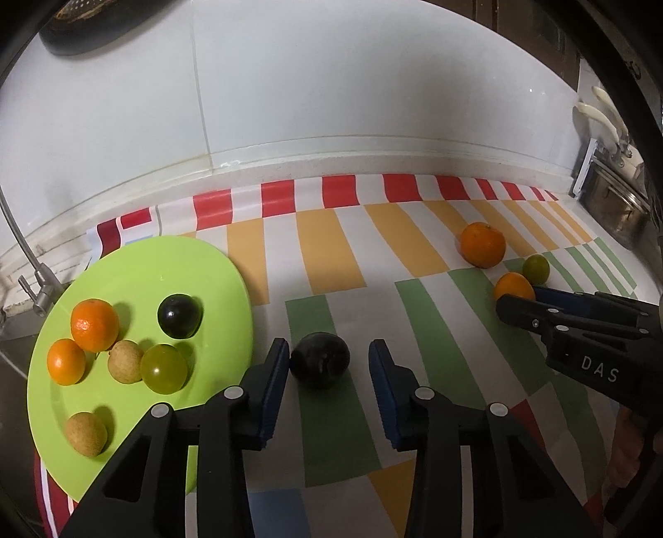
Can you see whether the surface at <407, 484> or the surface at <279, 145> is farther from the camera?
the surface at <279, 145>
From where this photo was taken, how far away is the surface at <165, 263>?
17.6 cm
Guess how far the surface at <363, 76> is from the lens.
19.8 cm
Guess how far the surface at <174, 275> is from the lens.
16.9 cm
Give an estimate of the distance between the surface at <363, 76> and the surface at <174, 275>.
25.9 cm
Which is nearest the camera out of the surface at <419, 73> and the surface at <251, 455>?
the surface at <251, 455>
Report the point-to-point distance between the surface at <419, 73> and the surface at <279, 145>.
18.3 cm
